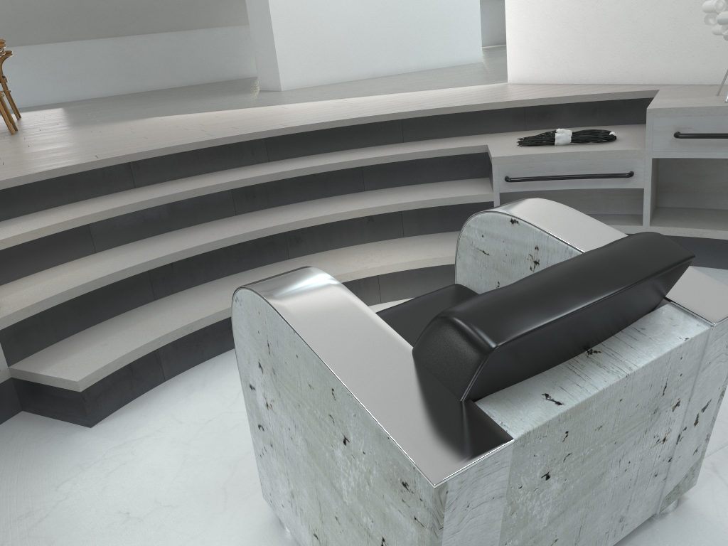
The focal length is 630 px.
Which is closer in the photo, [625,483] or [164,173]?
[625,483]

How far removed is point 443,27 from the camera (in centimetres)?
739

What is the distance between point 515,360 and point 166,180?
106 inches

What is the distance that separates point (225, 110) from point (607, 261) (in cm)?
442

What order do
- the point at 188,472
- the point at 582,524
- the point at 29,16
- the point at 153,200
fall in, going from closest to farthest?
1. the point at 582,524
2. the point at 188,472
3. the point at 153,200
4. the point at 29,16

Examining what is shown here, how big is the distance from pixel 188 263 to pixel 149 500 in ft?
3.91

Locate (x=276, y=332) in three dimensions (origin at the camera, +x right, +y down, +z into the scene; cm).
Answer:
(-16, 15, 118)

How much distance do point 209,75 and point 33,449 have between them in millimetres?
10118

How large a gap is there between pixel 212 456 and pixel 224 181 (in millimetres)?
1582

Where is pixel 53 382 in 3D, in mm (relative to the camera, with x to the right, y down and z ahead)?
(-1018, 422, 2067)

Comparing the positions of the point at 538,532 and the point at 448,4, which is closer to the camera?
the point at 538,532

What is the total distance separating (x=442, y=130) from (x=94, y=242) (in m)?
1.94

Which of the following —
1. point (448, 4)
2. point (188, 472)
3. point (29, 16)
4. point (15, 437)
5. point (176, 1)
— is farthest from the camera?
point (176, 1)

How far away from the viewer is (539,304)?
0.94 meters

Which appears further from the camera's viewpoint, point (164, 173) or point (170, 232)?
point (164, 173)

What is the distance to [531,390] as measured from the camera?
1005mm

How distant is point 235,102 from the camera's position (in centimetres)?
574

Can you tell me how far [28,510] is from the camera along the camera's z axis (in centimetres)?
170

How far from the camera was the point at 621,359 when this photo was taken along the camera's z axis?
1.08m

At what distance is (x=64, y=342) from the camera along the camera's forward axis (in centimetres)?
231

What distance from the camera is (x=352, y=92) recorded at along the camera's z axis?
17.7 feet

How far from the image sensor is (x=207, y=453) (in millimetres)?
1853

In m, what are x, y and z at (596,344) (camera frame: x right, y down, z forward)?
(0.41, 0.16, 1.10)
